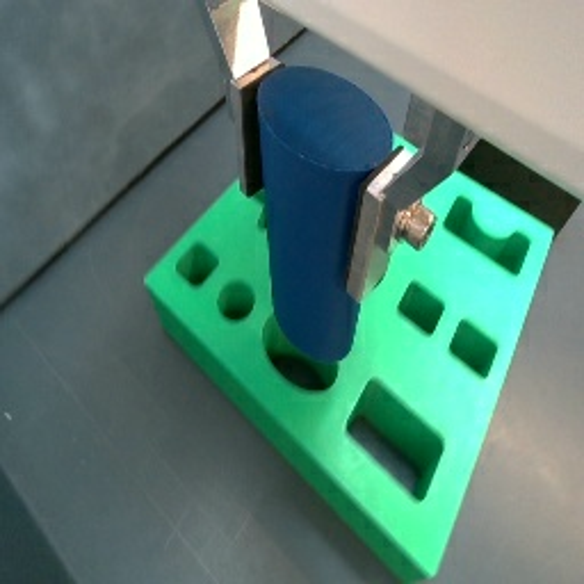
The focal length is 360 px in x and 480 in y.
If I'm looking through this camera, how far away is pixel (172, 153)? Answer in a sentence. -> The estimated depth of pixel (172, 153) from the camera is 399 mm.
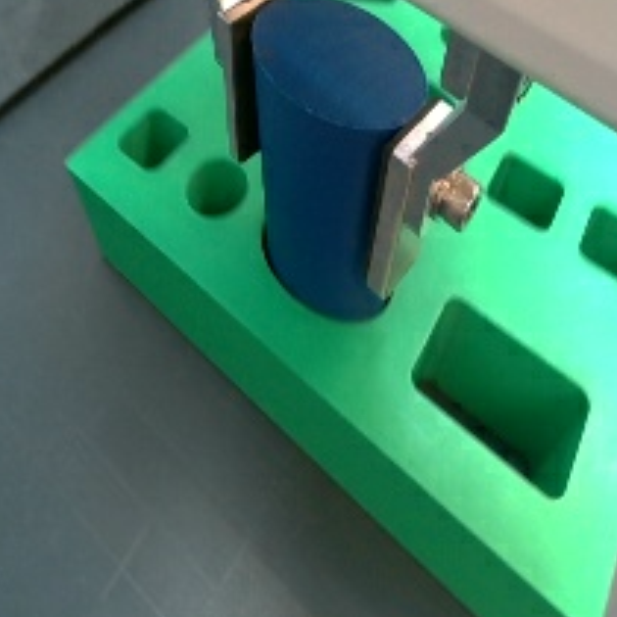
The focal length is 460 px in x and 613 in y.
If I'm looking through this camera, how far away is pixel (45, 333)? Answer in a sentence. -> The estimated depth of pixel (45, 333) from the camera is 220 mm.
